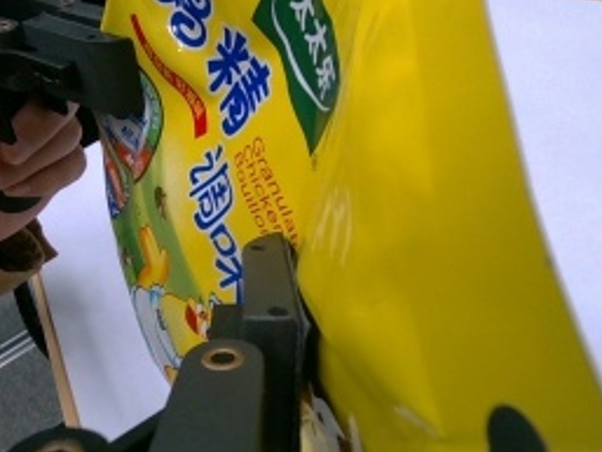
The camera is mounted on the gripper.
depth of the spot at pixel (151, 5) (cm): 12.1
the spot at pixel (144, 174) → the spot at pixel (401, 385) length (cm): 12.1
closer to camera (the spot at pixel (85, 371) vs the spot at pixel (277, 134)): spot at pixel (277, 134)
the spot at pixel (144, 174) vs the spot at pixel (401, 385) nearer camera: spot at pixel (401, 385)
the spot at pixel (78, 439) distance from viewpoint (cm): 5.8
